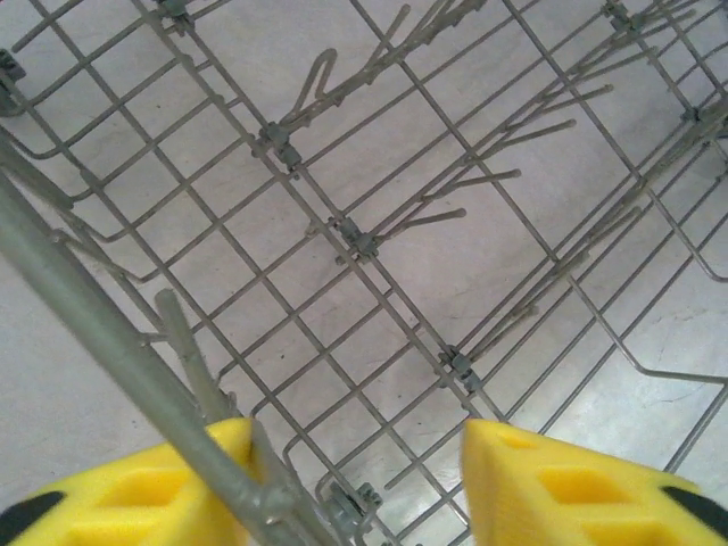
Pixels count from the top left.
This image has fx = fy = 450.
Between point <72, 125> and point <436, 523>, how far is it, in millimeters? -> 357 mm
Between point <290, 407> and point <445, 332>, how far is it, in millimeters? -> 123 mm
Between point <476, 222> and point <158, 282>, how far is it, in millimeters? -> 233 mm
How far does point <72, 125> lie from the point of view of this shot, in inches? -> 11.1 in
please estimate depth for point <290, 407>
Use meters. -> 0.293 m
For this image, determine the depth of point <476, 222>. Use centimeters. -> 34.8 cm
